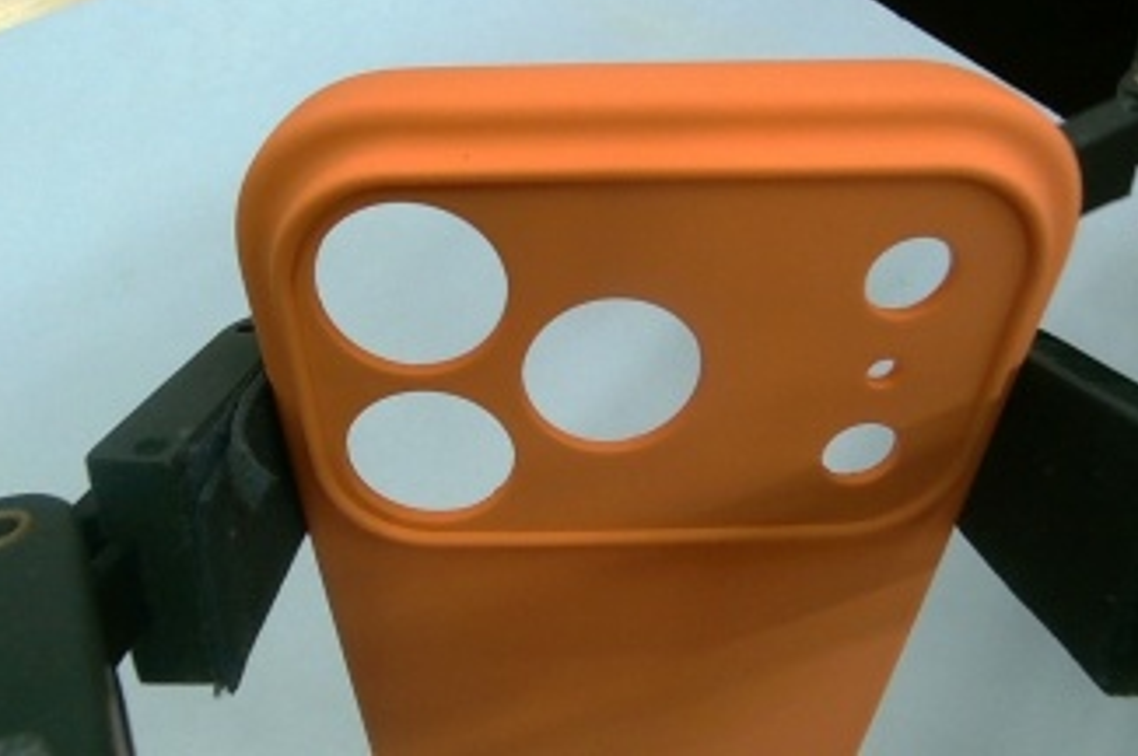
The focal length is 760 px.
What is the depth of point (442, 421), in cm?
25.7
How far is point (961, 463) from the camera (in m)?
0.079
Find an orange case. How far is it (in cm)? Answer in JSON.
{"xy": [660, 607], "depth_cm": 9.2}
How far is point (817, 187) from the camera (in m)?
0.059
